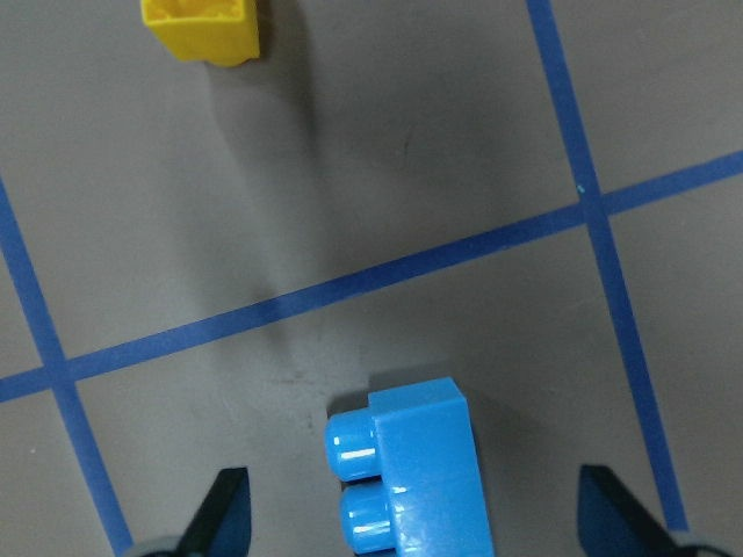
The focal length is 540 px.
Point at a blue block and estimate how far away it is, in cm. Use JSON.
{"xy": [416, 505], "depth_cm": 21.0}
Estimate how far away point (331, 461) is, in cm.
21.5
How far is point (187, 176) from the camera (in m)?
0.222
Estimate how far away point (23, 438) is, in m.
0.228
